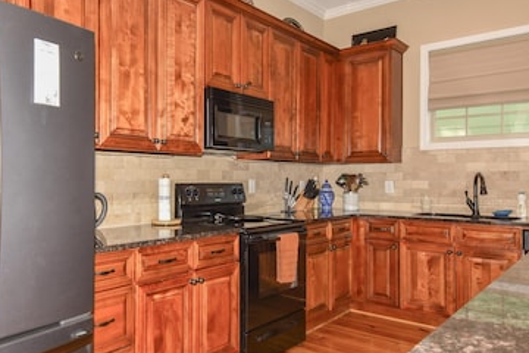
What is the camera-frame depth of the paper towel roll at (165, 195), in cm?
295.3
